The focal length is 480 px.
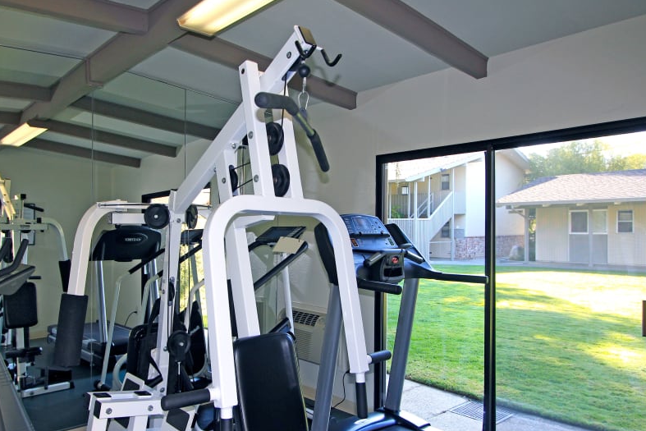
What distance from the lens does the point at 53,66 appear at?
3590mm

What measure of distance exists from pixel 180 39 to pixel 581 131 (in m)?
2.51

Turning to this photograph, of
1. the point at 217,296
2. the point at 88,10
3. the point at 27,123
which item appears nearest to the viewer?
the point at 217,296

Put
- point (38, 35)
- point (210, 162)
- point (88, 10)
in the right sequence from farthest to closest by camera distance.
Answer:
point (38, 35)
point (88, 10)
point (210, 162)

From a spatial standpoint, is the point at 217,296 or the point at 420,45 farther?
the point at 420,45

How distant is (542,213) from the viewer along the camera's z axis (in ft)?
10.7

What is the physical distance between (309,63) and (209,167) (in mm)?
1695

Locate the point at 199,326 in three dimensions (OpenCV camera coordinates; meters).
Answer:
(-0.65, 0.58, 2.46)

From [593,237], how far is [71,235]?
156 inches

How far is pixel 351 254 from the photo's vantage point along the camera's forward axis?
1701 mm

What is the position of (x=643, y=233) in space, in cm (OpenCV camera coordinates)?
(178, 10, 280)

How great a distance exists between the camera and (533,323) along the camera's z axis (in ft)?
10.5

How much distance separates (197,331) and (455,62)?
2262mm

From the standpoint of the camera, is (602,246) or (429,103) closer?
(602,246)

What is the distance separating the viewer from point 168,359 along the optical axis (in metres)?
2.29

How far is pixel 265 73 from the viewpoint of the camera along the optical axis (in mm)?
1794

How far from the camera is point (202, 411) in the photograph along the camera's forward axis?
2.14 m

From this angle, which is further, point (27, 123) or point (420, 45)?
point (27, 123)

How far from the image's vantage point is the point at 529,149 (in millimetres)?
3266

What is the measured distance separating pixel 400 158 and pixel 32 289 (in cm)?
329

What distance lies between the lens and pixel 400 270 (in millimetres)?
2818

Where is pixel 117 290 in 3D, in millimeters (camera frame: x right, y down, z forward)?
(-1741, 633, 3929)

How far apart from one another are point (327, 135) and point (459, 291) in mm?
1856
